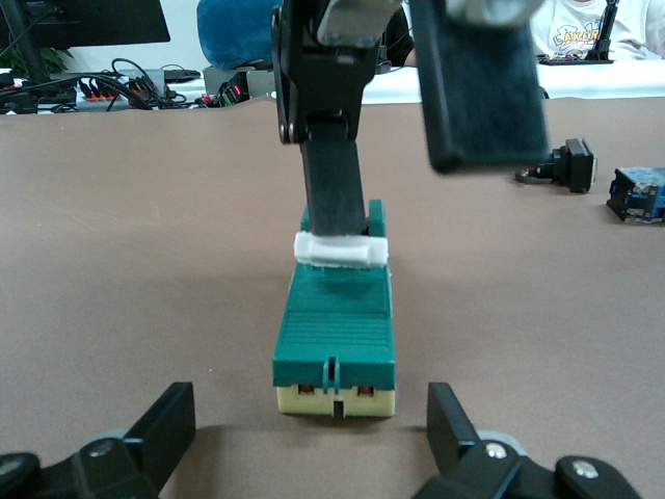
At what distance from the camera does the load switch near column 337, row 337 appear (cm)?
approximately 14.9cm
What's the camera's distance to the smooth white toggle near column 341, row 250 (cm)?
approximately 17.3cm
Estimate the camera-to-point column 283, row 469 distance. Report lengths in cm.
approximately 13.6cm
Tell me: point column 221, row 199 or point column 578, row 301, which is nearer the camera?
point column 578, row 301
